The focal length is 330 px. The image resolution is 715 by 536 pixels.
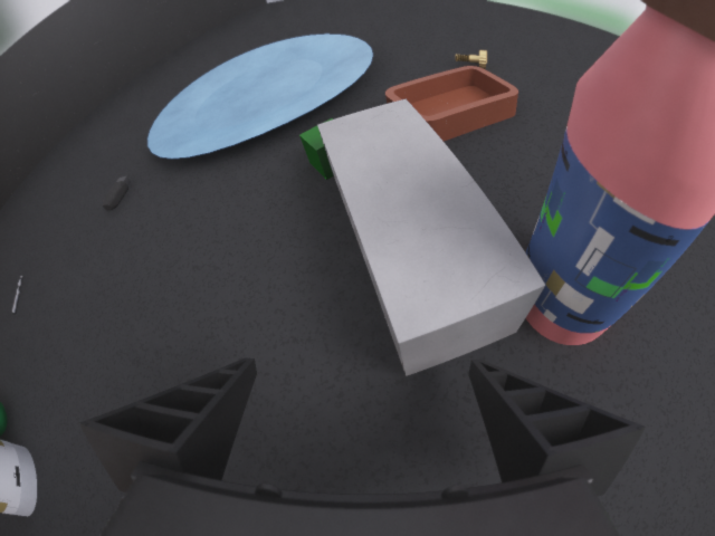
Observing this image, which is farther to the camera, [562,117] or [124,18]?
[124,18]

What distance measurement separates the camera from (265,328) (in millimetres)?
160

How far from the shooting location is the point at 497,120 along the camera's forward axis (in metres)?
0.214

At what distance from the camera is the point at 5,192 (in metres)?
0.456

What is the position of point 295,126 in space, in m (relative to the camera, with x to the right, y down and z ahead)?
(-0.052, -0.119, 0.257)

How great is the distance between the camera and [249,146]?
255 millimetres

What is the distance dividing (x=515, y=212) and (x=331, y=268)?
4.23 inches

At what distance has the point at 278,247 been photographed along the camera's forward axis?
0.187 metres

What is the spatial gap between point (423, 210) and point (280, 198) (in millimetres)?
117

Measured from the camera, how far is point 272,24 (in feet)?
1.715

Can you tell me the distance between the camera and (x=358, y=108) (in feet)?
0.835

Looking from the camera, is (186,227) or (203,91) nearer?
(186,227)

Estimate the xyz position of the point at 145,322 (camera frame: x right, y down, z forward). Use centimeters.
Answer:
(-13.4, 3.4, 17.7)

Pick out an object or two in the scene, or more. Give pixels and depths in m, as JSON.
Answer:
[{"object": "block", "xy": [427, 237], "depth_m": 0.118}, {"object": "tray", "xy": [457, 94], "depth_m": 0.239}, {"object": "plate", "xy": [257, 93], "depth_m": 0.308}, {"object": "bottle", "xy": [629, 172], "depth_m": 0.056}, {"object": "bolt", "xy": [472, 58], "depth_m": 0.260}]

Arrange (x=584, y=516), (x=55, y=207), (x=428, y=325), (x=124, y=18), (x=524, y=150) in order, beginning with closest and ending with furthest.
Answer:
1. (x=584, y=516)
2. (x=428, y=325)
3. (x=524, y=150)
4. (x=55, y=207)
5. (x=124, y=18)

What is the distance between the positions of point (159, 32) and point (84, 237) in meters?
0.708

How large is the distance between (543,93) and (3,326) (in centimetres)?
61.5

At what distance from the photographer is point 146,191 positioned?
0.850 feet
